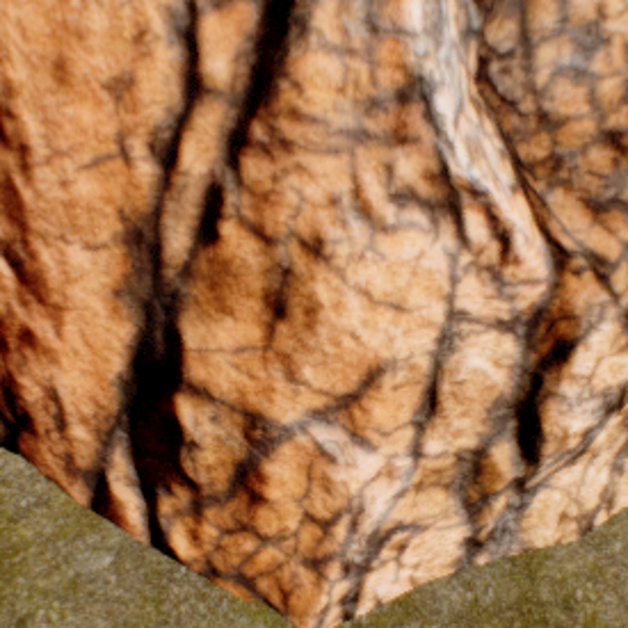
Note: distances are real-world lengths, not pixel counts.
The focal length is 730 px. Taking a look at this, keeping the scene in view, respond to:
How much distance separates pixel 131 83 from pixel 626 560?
8325mm

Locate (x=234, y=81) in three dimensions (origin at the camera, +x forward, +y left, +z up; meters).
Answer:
(7.76, 0.75, 2.22)

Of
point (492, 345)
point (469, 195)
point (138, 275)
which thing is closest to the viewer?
point (469, 195)

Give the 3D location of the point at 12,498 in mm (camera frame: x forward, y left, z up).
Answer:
(9791, 3965, -2499)

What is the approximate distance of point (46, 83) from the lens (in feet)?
27.6

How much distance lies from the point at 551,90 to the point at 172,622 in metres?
7.47

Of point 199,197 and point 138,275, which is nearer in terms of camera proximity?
point 199,197

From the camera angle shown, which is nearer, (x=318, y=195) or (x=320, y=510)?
(x=318, y=195)

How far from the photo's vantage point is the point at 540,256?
7.40m

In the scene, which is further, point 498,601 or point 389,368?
point 498,601

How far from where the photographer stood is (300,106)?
7.38 m

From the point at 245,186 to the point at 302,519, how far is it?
150 inches

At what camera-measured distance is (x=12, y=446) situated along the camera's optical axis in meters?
10.2

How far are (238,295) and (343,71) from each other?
8.01ft

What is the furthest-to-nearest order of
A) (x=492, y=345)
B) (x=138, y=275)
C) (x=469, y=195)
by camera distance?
(x=138, y=275), (x=492, y=345), (x=469, y=195)

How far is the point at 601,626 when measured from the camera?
28.1 ft

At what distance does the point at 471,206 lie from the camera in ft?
24.0

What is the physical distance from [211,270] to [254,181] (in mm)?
1047

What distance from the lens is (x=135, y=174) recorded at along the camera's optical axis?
8.21 meters

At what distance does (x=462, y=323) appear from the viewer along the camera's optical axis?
306 inches

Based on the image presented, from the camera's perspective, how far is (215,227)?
796cm

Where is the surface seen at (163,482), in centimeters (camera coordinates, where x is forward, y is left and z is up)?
(908, 186, -214)

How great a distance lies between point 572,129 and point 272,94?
10.1 feet
